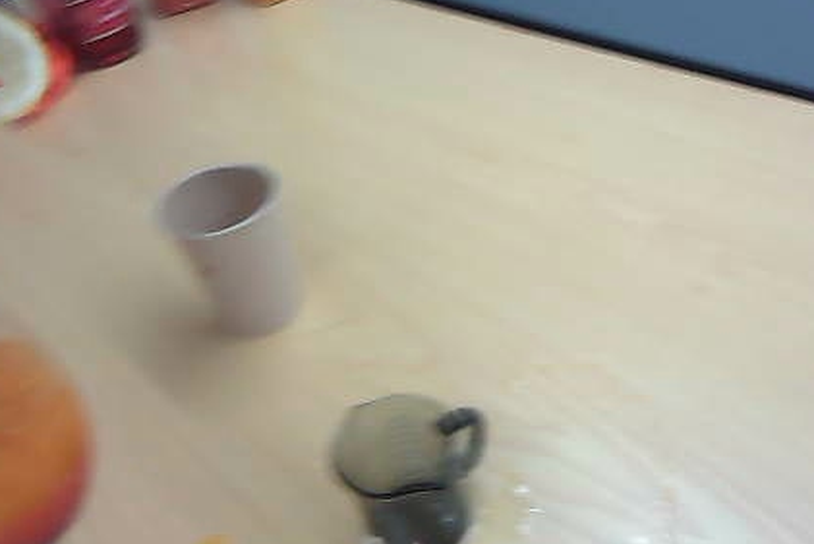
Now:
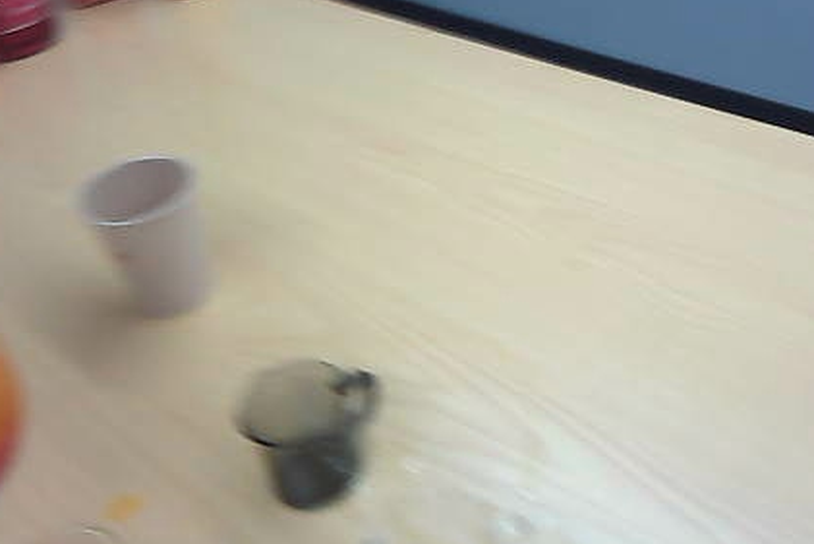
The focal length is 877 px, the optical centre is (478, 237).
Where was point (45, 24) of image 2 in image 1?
[129, 31]
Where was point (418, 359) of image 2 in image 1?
[527, 389]
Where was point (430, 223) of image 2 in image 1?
[533, 237]
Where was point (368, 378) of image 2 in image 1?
[472, 415]
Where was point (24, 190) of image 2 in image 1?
[107, 201]
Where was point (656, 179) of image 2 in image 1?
[786, 187]
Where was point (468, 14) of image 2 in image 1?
[548, 19]
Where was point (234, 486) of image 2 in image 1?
[328, 531]
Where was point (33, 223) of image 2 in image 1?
[116, 236]
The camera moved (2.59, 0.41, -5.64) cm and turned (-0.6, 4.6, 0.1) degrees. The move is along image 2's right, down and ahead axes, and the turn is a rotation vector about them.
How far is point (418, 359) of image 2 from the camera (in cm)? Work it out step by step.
Same point in image 1: (527, 389)
Lens distortion: small
Without the rotation = (527, 389) rotated by (0.6, -4.6, -0.1) degrees = (457, 379)
Disparity in x = 457 - 418 = 39 px
Pixels from centre = 457 - 478 = -21 px
Depth = (focal length * move right - pixels from centre * move ahead) / disparity = (877 * 2.59 - (-21) * (-5.64)) / 39 = (2271.43 - 118.44) / 39 = 2152.99 / 39 = 55.2 cm
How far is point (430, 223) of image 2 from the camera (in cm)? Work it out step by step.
Same point in image 1: (533, 237)
Lens distortion: small
Without the rotation = (533, 237) rotated by (0.6, -4.6, -0.1) degrees = (463, 228)
Disparity in x = 463 - 430 = 33 px
Pixels from centre = 463 - 478 = -15 px
Depth = (focal length * move right - pixels from centre * move ahead) / disparity = (877 * 2.59 - (-15) * (-5.64)) / 33 = (2271.43 - 84.6) / 33 = 2186.83 / 33 = 66.3 cm
